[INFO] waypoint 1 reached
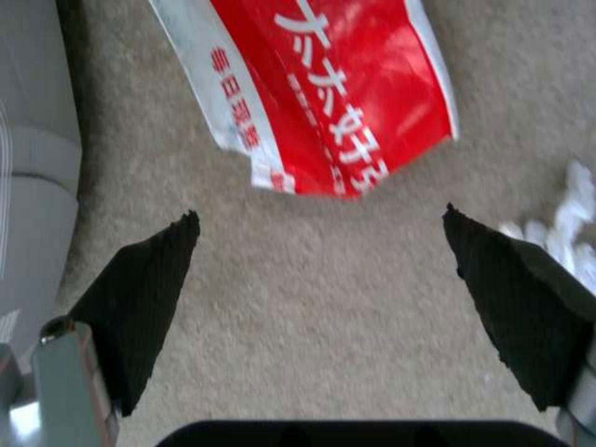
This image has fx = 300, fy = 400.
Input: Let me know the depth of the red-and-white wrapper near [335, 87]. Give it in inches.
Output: 5.5 inches.
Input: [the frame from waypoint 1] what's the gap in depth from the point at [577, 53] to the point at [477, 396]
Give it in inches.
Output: 2.5 inches.
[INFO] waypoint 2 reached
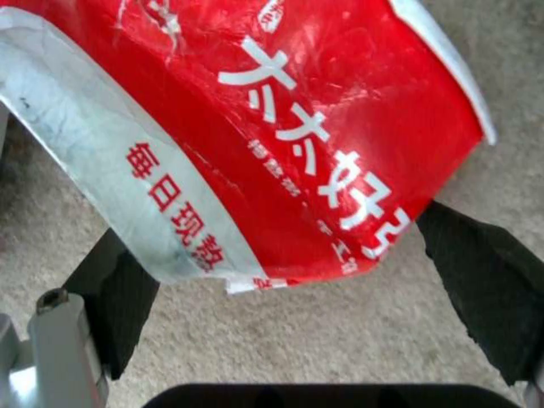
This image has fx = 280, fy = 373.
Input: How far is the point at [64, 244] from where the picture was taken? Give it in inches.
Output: 6.7 inches.
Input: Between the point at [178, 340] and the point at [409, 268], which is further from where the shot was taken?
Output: The point at [178, 340].
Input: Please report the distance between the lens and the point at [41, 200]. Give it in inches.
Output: 6.5 inches.
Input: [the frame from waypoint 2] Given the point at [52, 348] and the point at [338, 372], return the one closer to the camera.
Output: The point at [52, 348].
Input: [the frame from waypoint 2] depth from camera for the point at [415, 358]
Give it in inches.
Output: 5.6 inches.
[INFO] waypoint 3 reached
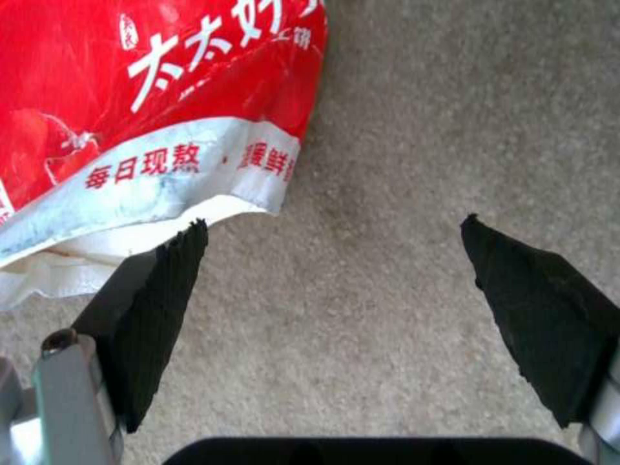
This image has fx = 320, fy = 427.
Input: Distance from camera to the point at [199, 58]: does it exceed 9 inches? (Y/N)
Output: N.
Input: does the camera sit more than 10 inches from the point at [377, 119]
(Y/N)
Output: N.
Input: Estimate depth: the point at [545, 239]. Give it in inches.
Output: 6.0 inches.
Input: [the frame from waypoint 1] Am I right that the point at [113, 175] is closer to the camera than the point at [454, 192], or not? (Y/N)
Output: N.
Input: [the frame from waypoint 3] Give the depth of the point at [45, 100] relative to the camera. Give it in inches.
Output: 5.6 inches.
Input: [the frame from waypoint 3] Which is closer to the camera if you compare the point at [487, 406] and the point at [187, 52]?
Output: The point at [187, 52].
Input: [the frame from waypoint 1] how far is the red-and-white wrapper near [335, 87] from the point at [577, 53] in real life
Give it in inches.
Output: 4.1 inches.
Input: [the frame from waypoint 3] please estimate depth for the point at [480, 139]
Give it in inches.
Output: 5.7 inches.
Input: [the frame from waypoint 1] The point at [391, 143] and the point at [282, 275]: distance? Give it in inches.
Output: 4.3 inches.
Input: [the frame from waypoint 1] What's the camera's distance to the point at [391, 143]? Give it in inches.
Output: 5.7 inches.
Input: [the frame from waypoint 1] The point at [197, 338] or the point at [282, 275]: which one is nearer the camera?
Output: The point at [282, 275].
